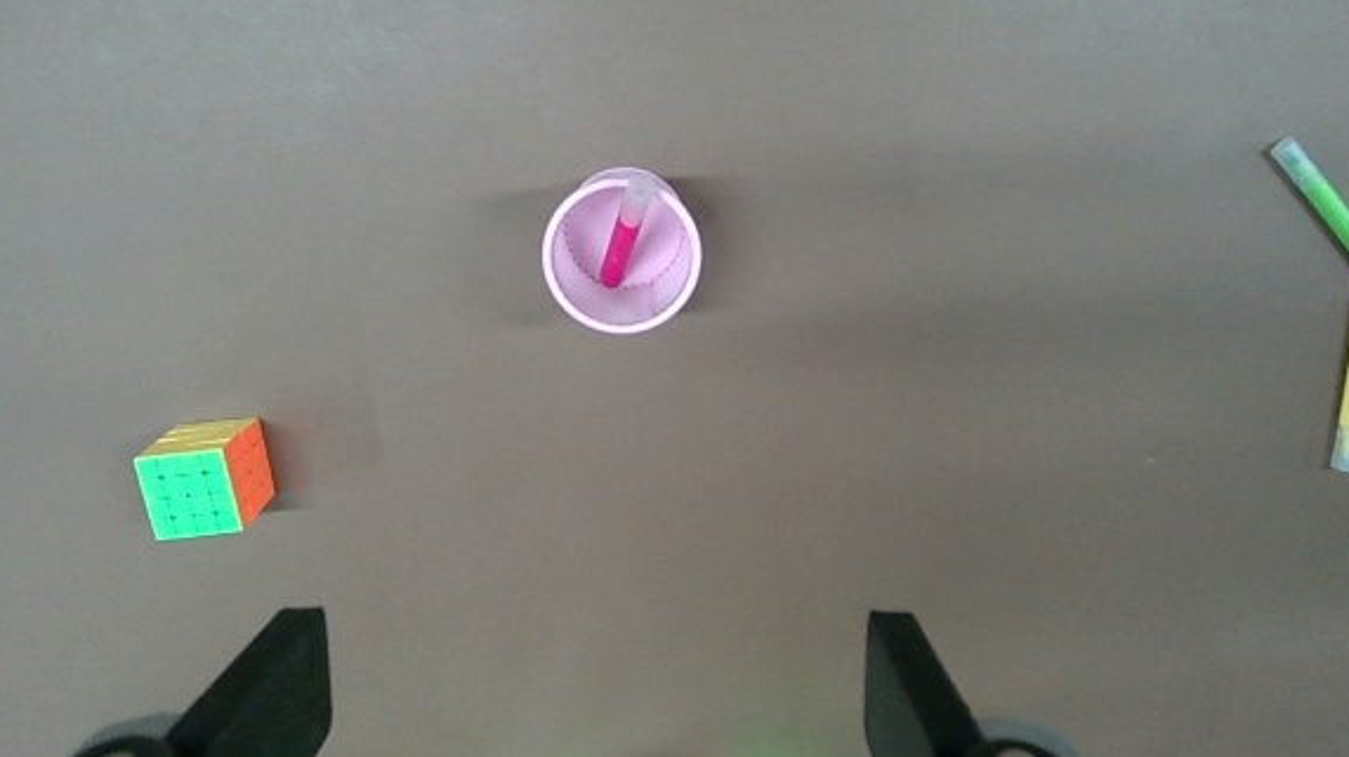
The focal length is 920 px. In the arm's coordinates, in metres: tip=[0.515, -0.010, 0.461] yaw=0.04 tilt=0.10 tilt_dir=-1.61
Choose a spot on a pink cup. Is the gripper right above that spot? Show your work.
Pink cup: at (619, 312)
Going straight down, the gripper lands at: (644, 293)
Offset right in the picture: about -0.015 m
Offset up in the picture: about -0.008 m
Picture right, in the arm's axes = (cos(yaw), sin(yaw)) = (cos(0.04), sin(0.04)) = (0.999, 0.040)
Picture up, in the arm's axes = (-sin(yaw), cos(yaw)) = (-0.040, 0.999)
Move = offset right * picture right + offset up * picture up = -0.015 * (0.999, 0.040) + (-0.008) * (-0.040, 0.999) = (-0.015, -0.009) m
Target = tip + move = (0.515, -0.010) + (-0.015, -0.009) = (0.500, -0.019) m
Distance to move = sqrt((-0.015)^2 + (-0.009)^2) = 0.017 m
Lined up (within 0.02 m)? 0.017 < 0.02, so yes
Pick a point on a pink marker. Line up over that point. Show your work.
Pink marker: at (640, 192)
Going straight down, the gripper lands at: (644, 293)
Offset right in the picture: about 0.001 m
Offset up in the picture: about 0.067 m
Picture right, in the arm's axes = (cos(yaw), sin(yaw)) = (cos(0.04), sin(0.04)) = (0.999, 0.040)
Picture up, in the arm's axes = (-sin(yaw), cos(yaw)) = (-0.040, 0.999)
Move = offset right * picture right + offset up * picture up = 0.001 * (0.999, 0.040) + 0.067 * (-0.040, 0.999) = (-0.002, 0.067) m
Target = tip + move = (0.515, -0.010) + (-0.002, 0.067) = (0.513, 0.057) m
Distance to move = sqrt((-0.002)^2 + 0.067^2) = 0.067 m
Already lined up (within 0.02 m)? 0.067 >= 0.02, so no
